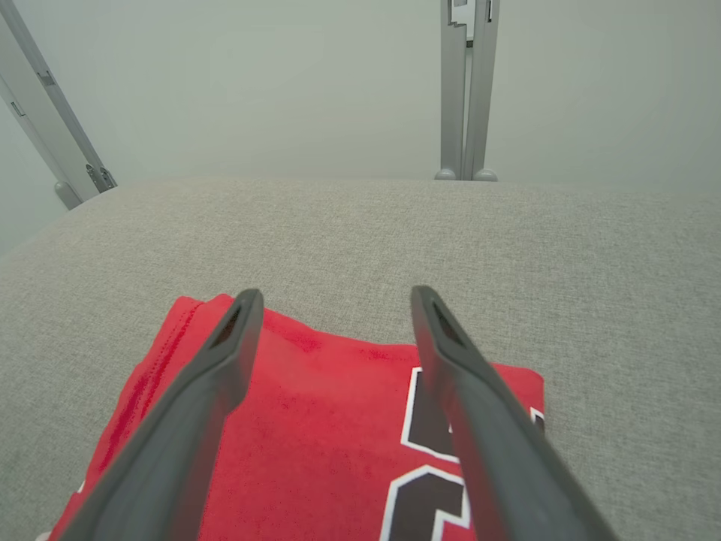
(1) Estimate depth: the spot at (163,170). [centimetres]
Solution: It's about 95.2 cm away.
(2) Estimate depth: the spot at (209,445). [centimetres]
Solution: It's about 6.9 cm away.
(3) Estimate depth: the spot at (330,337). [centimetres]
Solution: It's about 22.0 cm away.
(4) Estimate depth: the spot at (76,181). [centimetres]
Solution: It's about 100.4 cm away.
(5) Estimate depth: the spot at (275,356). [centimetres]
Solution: It's about 18.8 cm away.
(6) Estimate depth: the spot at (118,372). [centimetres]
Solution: It's about 24.9 cm away.
